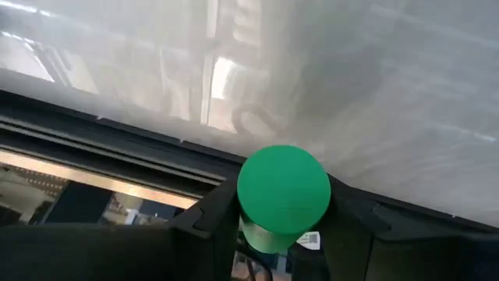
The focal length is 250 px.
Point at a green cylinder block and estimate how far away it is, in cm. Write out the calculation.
Location: (282, 197)
Edge pixels: (246, 160), (307, 230)
Size in pixels = √((307 − 246)² + (230 − 160)²) = 93 px
Physical size ≈ 3.0 cm
Depth = focal length × physical size ÷ size in pixels = 250 × 3.0 ÷ 93 = 8.1 cm
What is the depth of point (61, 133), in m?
0.17
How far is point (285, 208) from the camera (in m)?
0.08
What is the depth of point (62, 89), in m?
0.15
